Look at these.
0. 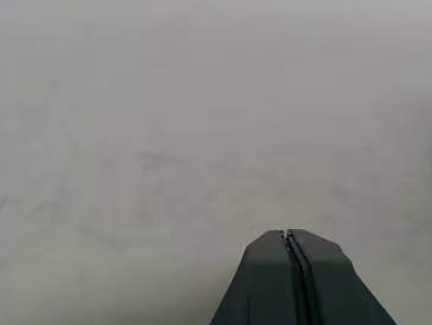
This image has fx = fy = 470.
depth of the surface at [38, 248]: 5.2 inches.
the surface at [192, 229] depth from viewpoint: 5.6 inches.
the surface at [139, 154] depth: 6.7 inches.
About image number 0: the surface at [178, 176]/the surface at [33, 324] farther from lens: The surface at [178, 176].
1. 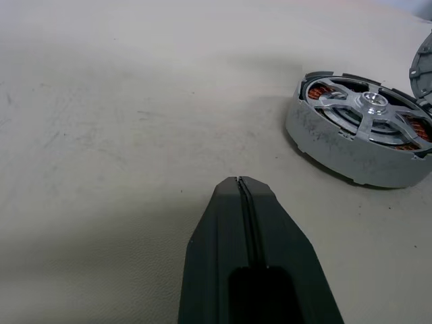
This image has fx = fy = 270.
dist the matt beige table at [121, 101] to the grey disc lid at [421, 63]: 7.6 inches.
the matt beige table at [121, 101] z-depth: 6.6 inches.
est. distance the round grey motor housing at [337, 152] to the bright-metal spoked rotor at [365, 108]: 1.4 inches.
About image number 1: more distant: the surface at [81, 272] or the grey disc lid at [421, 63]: The grey disc lid at [421, 63].
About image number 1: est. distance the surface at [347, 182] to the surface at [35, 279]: 5.7 inches.
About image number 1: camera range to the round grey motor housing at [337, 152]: 5.3 inches.
